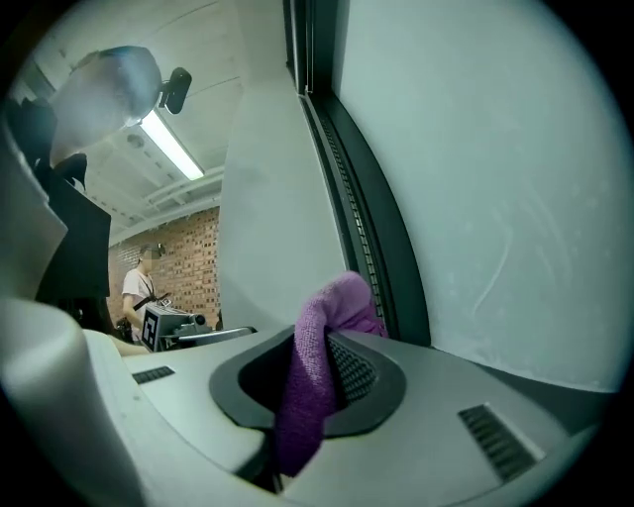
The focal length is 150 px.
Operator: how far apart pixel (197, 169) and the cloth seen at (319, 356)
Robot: About 3478 millimeters.
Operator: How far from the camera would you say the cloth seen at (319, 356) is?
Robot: About 84 millimeters.
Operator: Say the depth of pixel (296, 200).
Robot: About 340 millimeters.
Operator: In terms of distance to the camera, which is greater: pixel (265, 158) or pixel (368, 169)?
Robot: Pixel (265, 158).
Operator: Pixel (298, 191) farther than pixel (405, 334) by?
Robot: About 150 millimeters.
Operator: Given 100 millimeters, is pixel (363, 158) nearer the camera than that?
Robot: No.
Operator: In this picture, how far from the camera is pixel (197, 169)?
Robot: About 2165 millimeters.
